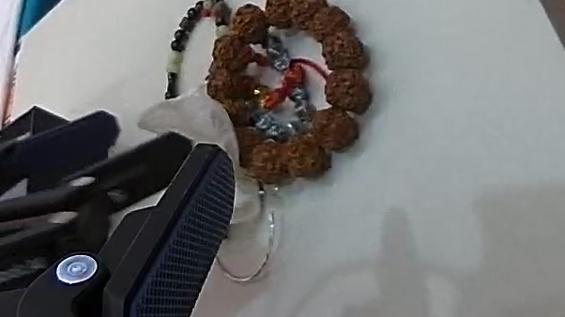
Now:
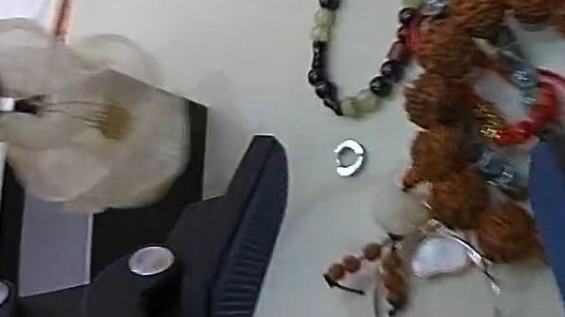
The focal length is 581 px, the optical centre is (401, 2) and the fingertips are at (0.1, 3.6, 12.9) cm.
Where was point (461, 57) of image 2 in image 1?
[241, 57]
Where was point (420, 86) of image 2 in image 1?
[215, 78]
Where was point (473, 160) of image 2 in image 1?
[254, 122]
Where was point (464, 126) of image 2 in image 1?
[248, 102]
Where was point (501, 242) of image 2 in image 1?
[269, 171]
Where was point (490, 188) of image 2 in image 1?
[262, 136]
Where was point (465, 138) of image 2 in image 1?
[249, 109]
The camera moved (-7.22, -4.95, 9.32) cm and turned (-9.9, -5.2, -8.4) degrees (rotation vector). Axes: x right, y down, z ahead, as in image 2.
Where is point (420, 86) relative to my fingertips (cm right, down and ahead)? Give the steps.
Match in image 1: (215, 78)
Lens distortion: too large to triangulate
Depth by eye ≈ 18.5 cm
Right of the camera = (x − centre x) × depth ÷ focal length = (420 − 401) × 18.5 ÷ 581 = 0.6 cm
Down from the camera = (y − centre y) × depth ÷ focal length = (86 − 2) × 18.5 ÷ 581 = 2.7 cm
Offset = (right, down, depth) − fingertips = (0.6, 2.7, 18.5) − (0.1, 3.6, 12.9) = (0.5, -0.9, 5.6) cm
Between the fingers? no
